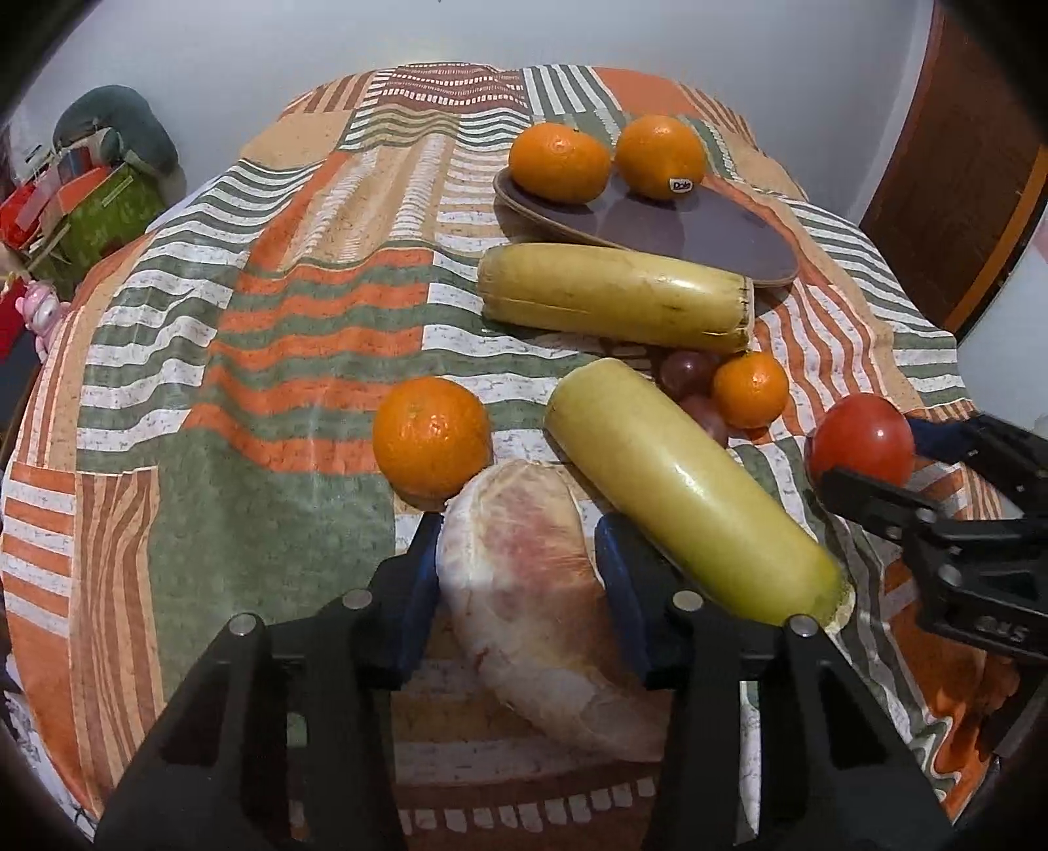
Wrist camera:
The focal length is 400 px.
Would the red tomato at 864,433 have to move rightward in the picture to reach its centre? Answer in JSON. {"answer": "no"}
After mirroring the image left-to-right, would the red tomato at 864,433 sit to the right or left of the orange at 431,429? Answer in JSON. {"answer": "left"}
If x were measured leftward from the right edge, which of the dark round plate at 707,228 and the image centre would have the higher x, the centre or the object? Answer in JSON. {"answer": "the centre"}
